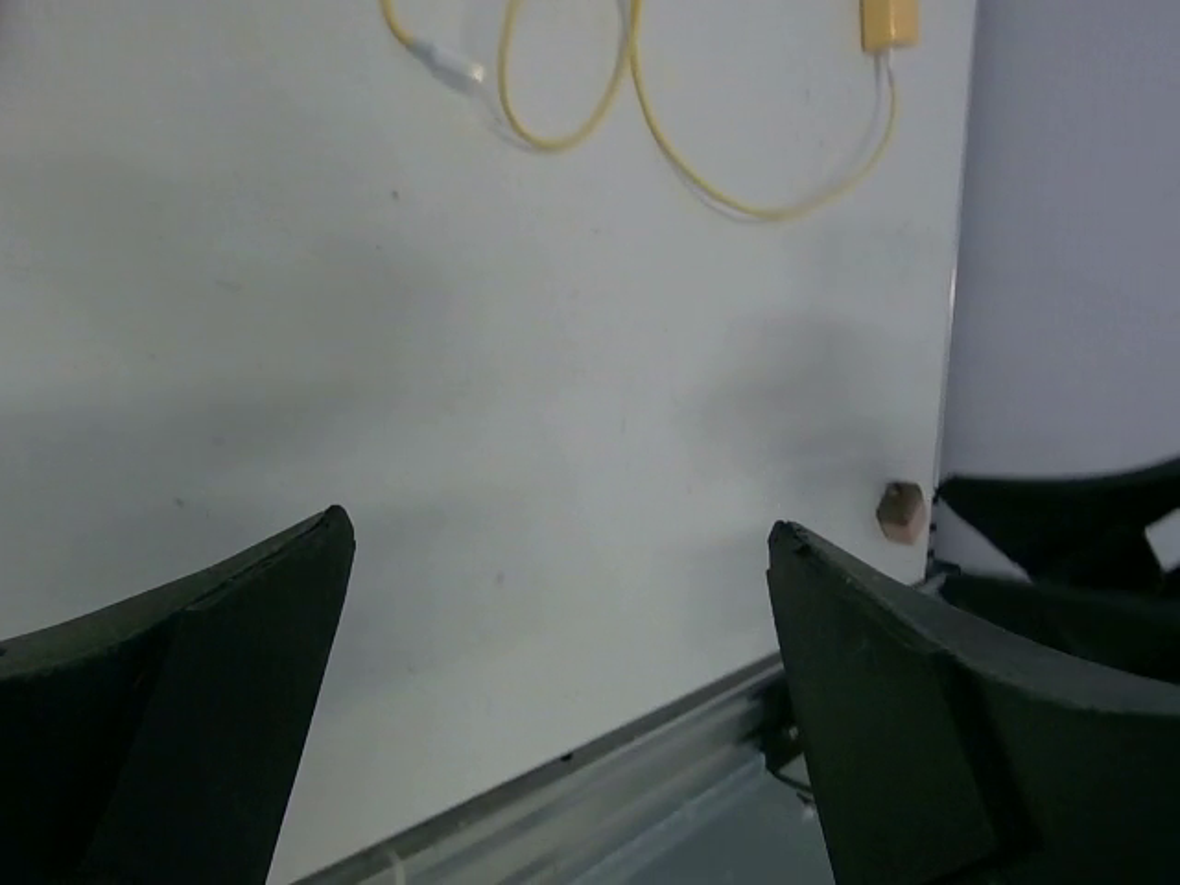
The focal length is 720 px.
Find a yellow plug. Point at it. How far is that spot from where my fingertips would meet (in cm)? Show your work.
Where the fingertips would meet: at (558, 533), depth ≈ 14.9 cm
Yellow plug: at (898, 32), depth ≈ 52.0 cm
Forward = object depth - fingertip depth = 52.0 - 14.9 = 37.1 cm
Right of the fingertips ≈ 23.3 cm
Down from the fingertips ≈ -32.0 cm
Distance = sqrt(forward^2 + right^2 + down^2) = sqrt(37.1^2 + 23.3^2 + (-32.0)^2) = 54.3 cm
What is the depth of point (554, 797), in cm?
39.5
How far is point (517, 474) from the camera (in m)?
0.35
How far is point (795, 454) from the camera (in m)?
0.53
